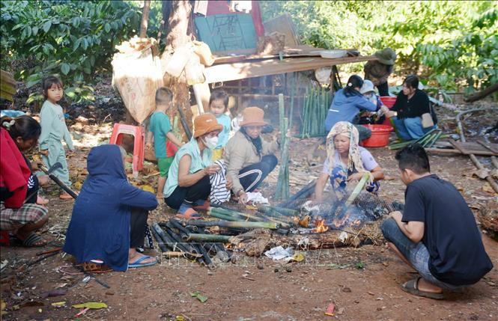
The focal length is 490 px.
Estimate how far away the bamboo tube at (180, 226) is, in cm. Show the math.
Endpoints: (169, 219), (189, 234)
Actual span ≈ 26.7 cm
Span in the image = √((189 − 169)² + (234 − 219)²) = 25 px
Distance from the camera = focal length × actual span / span in the image = 490 × 26.7 / 25 = 523.3 cm
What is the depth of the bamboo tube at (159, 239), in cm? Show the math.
Endpoints: (150, 227), (166, 251)
Actual span ≈ 29.9 cm
Span in the image = √((166 − 150)² + (251 − 227)²) = 29 px
Distance from the camera = focal length × actual span / span in the image = 490 × 29.9 / 29 = 505.2 cm
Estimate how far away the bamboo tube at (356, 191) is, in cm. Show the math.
Endpoints: (369, 173), (347, 206)
Actual span ≈ 45.8 cm
Span in the image = √((369 − 347)² + (206 − 173)²) = 40 px
Distance from the camera = focal length × actual span / span in the image = 490 × 45.8 / 40 = 561.0 cm
